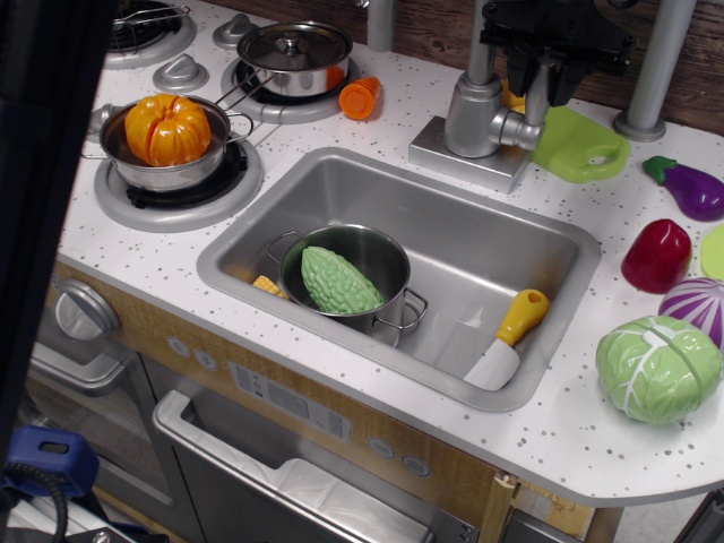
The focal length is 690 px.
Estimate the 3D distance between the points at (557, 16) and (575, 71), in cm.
4.6
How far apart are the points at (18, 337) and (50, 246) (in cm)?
2.6
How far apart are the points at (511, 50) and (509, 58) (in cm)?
0.8
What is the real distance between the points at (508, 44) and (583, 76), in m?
0.055
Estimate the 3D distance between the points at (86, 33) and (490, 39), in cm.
38.0
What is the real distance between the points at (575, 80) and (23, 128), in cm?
40.3
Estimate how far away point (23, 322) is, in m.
0.176
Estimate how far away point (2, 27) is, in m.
0.146
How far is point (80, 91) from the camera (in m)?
0.159
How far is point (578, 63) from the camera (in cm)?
46.1
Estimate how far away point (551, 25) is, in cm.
44.4
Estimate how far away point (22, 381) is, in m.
0.185
